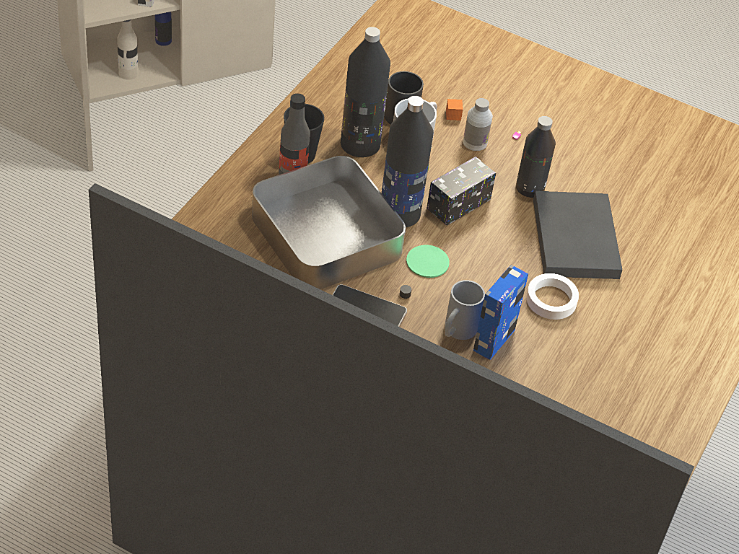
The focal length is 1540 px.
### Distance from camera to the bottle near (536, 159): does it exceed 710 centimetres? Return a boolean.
false

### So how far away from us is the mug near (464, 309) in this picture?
From where the picture was taken, the mug near (464, 309) is about 295 centimetres away.

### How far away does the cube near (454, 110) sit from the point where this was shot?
Seen from the camera, the cube near (454, 110) lies at a depth of 343 centimetres.

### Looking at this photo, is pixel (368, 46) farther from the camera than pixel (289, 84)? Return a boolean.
false

